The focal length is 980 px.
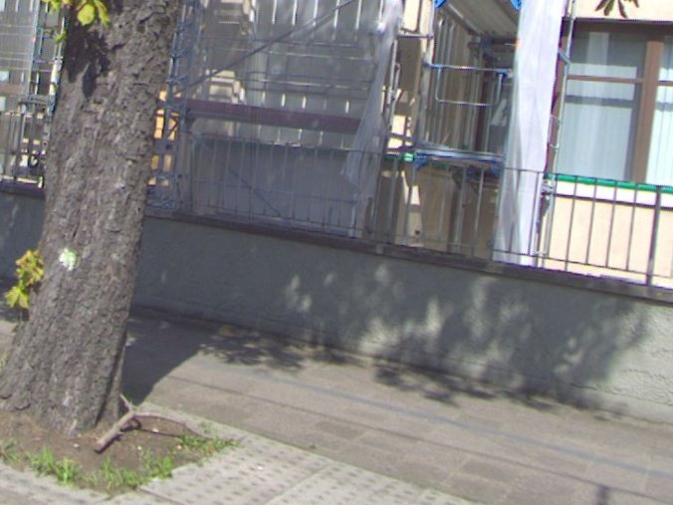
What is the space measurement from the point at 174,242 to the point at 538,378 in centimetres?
333

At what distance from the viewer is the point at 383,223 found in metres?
14.4

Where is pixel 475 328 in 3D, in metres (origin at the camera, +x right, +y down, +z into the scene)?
(1.06, 0.57, 8.28)

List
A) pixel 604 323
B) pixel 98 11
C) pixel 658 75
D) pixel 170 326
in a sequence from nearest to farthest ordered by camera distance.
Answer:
pixel 98 11
pixel 604 323
pixel 170 326
pixel 658 75

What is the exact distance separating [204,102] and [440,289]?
6686 mm

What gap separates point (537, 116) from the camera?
14.2m

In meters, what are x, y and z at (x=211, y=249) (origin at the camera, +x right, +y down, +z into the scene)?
(-1.16, -0.02, 9.01)

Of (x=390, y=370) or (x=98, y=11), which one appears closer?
(x=98, y=11)

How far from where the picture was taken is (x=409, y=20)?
14.3 m

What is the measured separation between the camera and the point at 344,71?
13.2 meters

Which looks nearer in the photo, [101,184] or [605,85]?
[101,184]

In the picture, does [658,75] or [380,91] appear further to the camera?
[658,75]

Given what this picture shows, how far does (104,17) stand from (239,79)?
10.4 metres

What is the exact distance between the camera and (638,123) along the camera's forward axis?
1703cm

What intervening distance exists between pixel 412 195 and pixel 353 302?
452 cm

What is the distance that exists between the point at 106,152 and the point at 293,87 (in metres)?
9.04

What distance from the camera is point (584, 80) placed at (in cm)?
1715

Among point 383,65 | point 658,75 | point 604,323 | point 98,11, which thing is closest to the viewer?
point 98,11

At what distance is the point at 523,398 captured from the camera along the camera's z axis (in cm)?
804

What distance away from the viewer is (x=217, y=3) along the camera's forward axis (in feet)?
49.9

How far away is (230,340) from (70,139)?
13.0 ft

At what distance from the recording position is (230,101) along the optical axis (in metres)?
15.2

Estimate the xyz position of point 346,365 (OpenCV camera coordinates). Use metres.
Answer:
(0.05, 0.86, 8.18)
